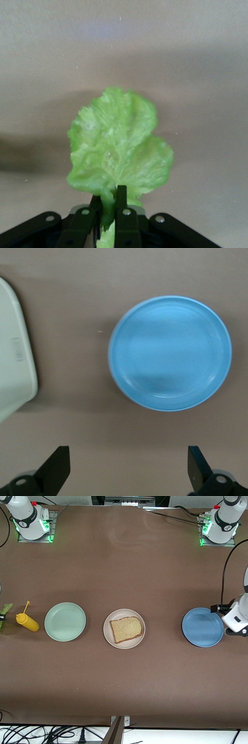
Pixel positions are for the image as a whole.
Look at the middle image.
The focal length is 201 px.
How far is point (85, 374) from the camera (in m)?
0.379
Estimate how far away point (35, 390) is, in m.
0.380
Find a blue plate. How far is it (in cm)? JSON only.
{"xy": [170, 353], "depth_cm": 34.6}
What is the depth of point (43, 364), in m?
0.377
